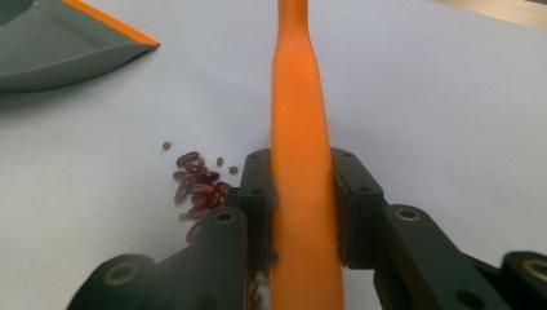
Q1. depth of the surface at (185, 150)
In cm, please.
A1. Roughly 19.7 centimetres

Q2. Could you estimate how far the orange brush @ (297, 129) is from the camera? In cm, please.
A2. Roughly 8.0 centimetres

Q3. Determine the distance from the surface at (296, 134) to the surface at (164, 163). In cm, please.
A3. Roughly 13.9 centimetres

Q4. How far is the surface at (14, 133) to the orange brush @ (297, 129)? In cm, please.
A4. Roughly 24.1 centimetres

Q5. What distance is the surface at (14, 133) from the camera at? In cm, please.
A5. Roughly 21.0 centimetres

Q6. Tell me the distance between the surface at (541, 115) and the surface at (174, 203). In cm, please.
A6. Roughly 27.0 centimetres

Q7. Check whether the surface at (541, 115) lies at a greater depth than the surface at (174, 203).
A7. Yes

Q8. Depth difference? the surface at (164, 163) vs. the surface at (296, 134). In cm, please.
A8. Roughly 11.2 centimetres

